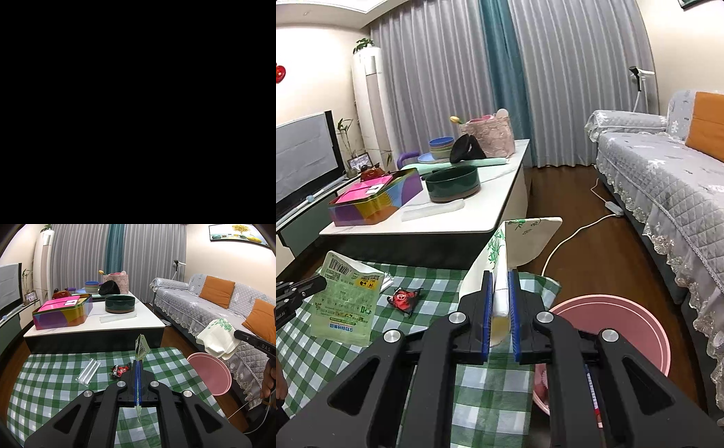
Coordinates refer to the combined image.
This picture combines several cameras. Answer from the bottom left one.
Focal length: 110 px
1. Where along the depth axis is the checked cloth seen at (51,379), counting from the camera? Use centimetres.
23.4 cm
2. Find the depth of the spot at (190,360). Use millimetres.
445 mm
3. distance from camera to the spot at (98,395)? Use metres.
0.068 m
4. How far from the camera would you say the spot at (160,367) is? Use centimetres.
33.8 cm
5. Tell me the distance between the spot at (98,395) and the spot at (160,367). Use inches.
11.6 in
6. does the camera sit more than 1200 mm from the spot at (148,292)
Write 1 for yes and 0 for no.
1
